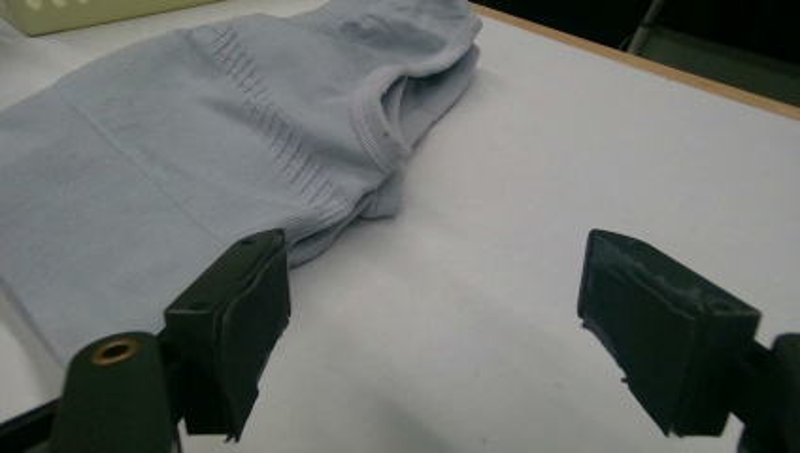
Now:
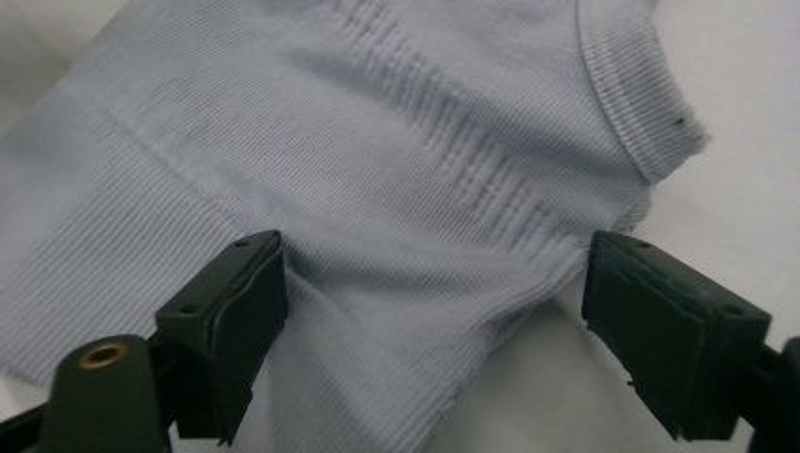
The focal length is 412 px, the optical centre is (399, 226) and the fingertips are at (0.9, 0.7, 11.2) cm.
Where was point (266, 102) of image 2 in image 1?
[182, 117]
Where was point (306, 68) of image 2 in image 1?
[210, 107]
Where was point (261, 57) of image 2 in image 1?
[184, 98]
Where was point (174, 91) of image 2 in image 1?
[122, 103]
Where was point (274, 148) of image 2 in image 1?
[179, 143]
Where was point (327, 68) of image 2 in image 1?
[222, 107]
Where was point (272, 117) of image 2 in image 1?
[182, 128]
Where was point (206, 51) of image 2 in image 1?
[149, 88]
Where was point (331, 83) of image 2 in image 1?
[223, 115]
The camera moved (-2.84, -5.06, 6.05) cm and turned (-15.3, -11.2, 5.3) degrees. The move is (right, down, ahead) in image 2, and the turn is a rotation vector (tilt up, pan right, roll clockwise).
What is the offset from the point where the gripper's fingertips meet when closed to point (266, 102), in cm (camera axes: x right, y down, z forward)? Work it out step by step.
In image 1: (182, 117)
Lens distortion: small
Without the rotation = (182, 117) rotated by (15.3, 11.2, -5.3) degrees = (246, 21)
Disparity in y = 21 - 102 = -81 px
Pixels from centre = 21 - 226 = -205 px
Depth = (focal length × move down - pixels from centre × move ahead) / disparity = (412 × (-5.06) - (-205) × 6.05) / (-81) = (-2084.72 - (-1240.25)) / (-81) = -844.47 / (-81) = 10.4 cm
Right of the camera = (x - centre x) × depth / focal length = (266 - 399) × 10.4 / 412 = -3.4 cm
Down from the camera = (y - centre y) × depth / focal length = (102 - 226) × 10.4 / 412 = -3.1 cm
From the fingertips = (right, down, depth) - fingertips = (-3.4, -3.1, 10.4) - (0.9, 0.7, 11.2) = (-4.3, -3.8, -0.8) cm
If I closed now, would that point be between the fingertips? no
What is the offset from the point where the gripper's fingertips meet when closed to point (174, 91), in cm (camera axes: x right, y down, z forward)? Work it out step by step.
In image 1: (122, 103)
Lens distortion: small
Without the rotation = (122, 103) rotated by (15.3, 11.2, -5.3) degrees = (190, 16)
Disparity in y = 16 - 91 = -75 px
Pixels from centre = 16 - 226 = -210 px
Depth = (focal length × move down - pixels from centre × move ahead) / disparity = (412 × (-5.06) - (-210) × 6.05) / (-75) = (-2084.72 - (-1270.5)) / (-75) = -814.22 / (-75) = 10.9 cm
Right of the camera = (x - centre x) × depth / focal length = (174 - 399) × 10.9 / 412 = -6.0 cm
Down from the camera = (y - centre y) × depth / focal length = (91 - 226) × 10.9 / 412 = -3.6 cm
From the fingertips = (right, down, depth) - fingertips = (-6.0, -3.6, 10.9) - (0.9, 0.7, 11.2) = (-6.9, -4.3, -0.3) cm
If I closed now, would that point be between the fingertips? no
